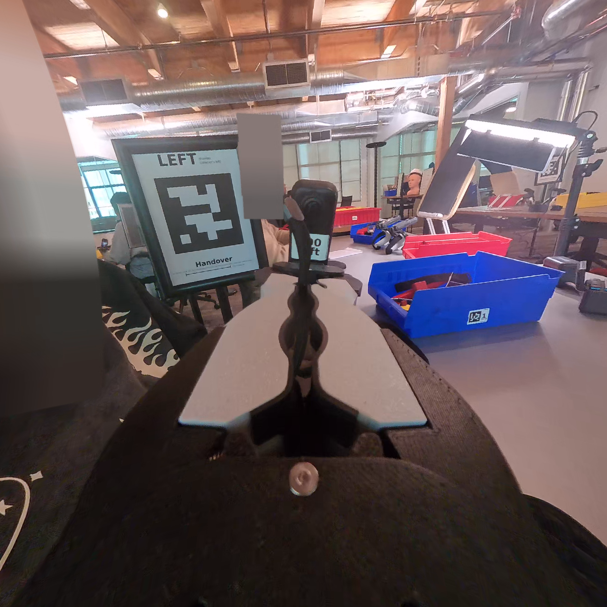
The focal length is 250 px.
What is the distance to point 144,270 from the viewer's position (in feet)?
6.589

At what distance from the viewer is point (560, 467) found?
0.253m

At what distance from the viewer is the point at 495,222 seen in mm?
2537

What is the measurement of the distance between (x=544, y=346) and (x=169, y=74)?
19.784 ft

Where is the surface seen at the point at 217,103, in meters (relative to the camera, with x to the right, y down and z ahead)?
(-1.389, -3.224, 4.106)

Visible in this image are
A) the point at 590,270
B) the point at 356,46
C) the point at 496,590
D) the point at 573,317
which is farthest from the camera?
the point at 356,46

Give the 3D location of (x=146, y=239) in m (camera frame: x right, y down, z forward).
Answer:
(-0.327, -0.134, 0.530)

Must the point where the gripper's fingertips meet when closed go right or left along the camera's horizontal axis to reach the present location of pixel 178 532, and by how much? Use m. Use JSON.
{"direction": "left", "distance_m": 0.021}

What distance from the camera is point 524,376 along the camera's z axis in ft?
1.227

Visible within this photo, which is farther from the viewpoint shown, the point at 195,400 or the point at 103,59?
the point at 103,59

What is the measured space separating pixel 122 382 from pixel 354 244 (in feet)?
4.768

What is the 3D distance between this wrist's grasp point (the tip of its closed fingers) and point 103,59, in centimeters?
589.4

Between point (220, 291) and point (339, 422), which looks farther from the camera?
point (220, 291)

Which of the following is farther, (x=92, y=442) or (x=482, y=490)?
(x=92, y=442)

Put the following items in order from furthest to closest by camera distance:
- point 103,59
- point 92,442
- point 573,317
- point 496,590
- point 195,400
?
point 103,59, point 573,317, point 92,442, point 195,400, point 496,590

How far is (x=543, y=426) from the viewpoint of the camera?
0.296 metres

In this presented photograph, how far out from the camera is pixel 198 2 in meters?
3.190

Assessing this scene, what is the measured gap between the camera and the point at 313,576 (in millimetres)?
39

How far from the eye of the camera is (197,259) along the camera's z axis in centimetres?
57.6

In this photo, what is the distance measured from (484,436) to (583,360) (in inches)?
20.14

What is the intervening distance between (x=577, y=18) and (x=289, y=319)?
5.941 m

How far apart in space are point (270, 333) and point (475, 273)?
2.430 ft

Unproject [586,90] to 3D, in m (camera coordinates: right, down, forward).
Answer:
(4.576, -3.443, 4.112)

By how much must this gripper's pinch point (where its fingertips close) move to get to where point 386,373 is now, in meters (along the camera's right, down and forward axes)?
(0.025, 0.030, -0.067)

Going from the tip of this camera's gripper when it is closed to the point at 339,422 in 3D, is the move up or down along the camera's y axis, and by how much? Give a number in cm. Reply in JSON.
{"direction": "down", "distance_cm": 4.1}

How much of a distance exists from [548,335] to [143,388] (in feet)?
2.126

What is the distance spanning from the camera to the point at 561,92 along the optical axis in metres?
4.369
